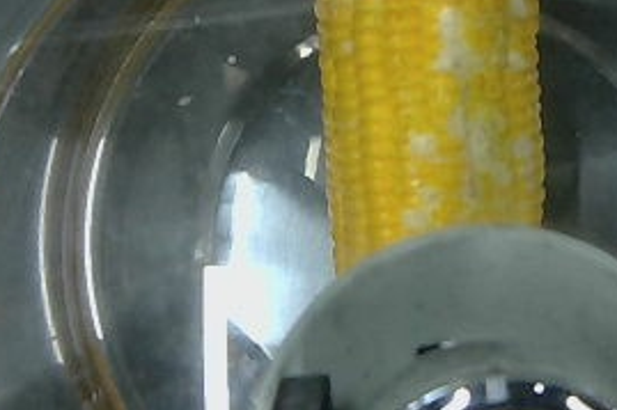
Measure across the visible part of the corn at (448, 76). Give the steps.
True span ≈ 4.9 cm
Opposite edges: (323, 82), (540, 72)
Span in pixels = √((540 − 323)² + (82 − 72)²) = 217 px
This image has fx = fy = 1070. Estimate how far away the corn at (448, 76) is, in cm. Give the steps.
Distance from the camera = focal length × true span ÷ span in pixels = 1070 × 4.9 ÷ 217 = 24.2 cm
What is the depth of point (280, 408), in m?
0.144
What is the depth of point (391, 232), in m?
0.231
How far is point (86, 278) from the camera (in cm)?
22.7
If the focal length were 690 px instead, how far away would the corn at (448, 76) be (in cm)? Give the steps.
Distance from the camera = focal length × true span ÷ span in pixels = 690 × 4.9 ÷ 217 = 15.6 cm
